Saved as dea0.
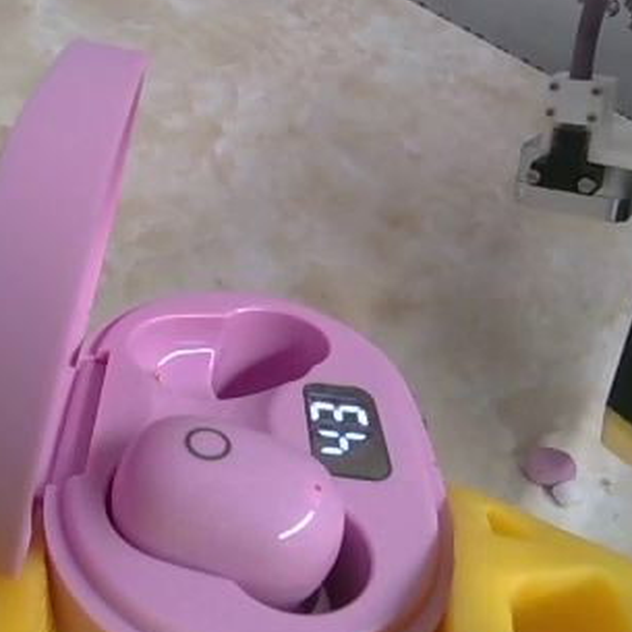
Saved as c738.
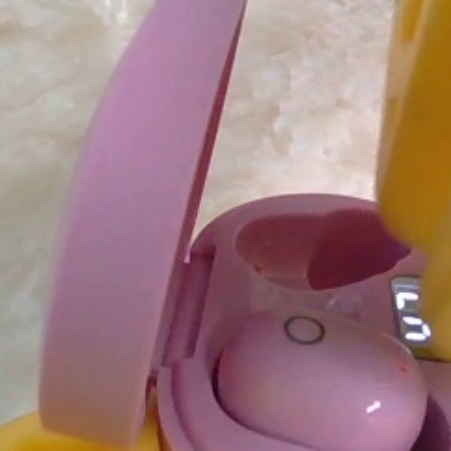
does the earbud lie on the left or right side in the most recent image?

right

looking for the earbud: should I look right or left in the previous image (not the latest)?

left

